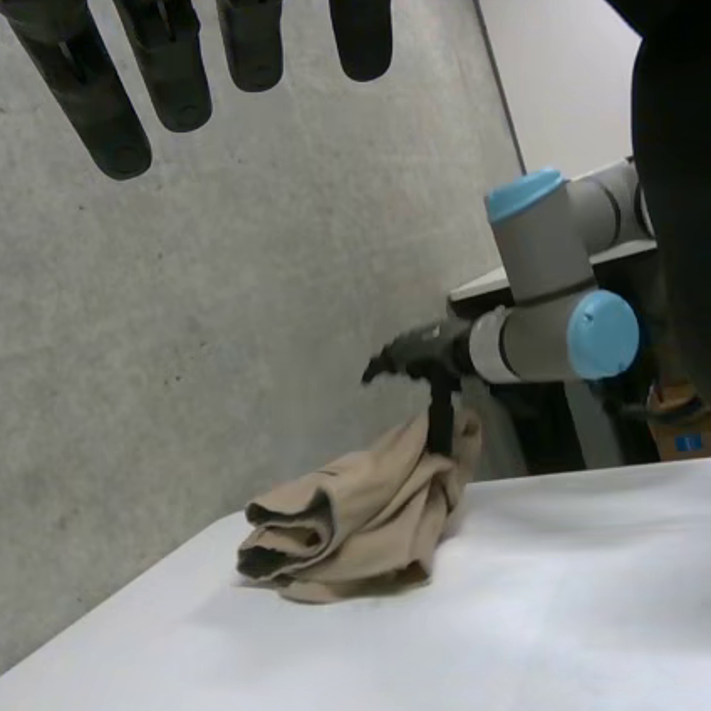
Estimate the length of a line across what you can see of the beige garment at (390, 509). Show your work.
True size ≈ 24.8 cm
Edges: (261, 584), (476, 460)
Apparent size = √((476 - 261)² + (584 - 460)²) = 248 px
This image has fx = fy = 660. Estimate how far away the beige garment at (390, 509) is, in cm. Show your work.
Depth = focal length · true size / apparent size = 660 · 24.8 / 248 = 66.0 cm
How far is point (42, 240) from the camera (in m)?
0.80
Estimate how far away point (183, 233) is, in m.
1.00
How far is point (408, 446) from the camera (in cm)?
64.6
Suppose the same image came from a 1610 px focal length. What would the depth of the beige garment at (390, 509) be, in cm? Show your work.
Depth = focal length · true size / apparent size = 1610 · 24.8 / 248 = 161.0 cm
